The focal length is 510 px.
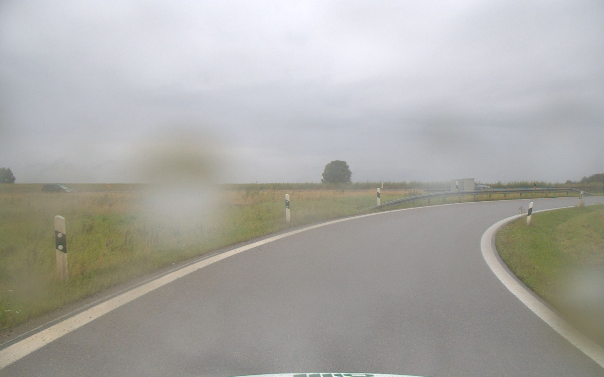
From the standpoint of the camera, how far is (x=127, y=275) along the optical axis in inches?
299

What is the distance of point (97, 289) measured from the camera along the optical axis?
6805 mm

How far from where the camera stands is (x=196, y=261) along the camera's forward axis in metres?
9.36

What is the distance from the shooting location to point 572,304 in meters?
6.58

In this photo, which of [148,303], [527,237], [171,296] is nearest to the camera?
[148,303]

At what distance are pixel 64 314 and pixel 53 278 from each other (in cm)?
91

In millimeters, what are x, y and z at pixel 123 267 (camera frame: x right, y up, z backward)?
(-2897, -1231, -8023)

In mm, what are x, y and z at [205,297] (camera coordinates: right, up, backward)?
(-1322, -1394, -6630)

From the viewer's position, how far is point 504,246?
42.0 feet

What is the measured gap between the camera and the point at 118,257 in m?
9.16

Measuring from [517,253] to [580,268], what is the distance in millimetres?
1921

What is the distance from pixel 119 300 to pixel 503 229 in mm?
13031

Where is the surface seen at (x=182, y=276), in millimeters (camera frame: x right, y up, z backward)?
(-1925, -1352, -7870)

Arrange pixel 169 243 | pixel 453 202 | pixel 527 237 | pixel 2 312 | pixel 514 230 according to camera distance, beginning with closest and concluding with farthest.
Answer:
pixel 2 312, pixel 169 243, pixel 527 237, pixel 514 230, pixel 453 202

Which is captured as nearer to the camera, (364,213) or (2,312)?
(2,312)

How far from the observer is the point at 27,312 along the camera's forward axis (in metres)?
5.44

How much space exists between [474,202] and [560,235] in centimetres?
1470

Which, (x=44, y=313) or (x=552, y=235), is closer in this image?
(x=44, y=313)

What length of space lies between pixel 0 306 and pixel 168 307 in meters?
1.95

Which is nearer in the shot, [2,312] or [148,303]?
[2,312]

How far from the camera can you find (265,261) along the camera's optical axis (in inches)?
374

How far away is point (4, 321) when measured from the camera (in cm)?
514

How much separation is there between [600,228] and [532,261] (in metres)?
6.71
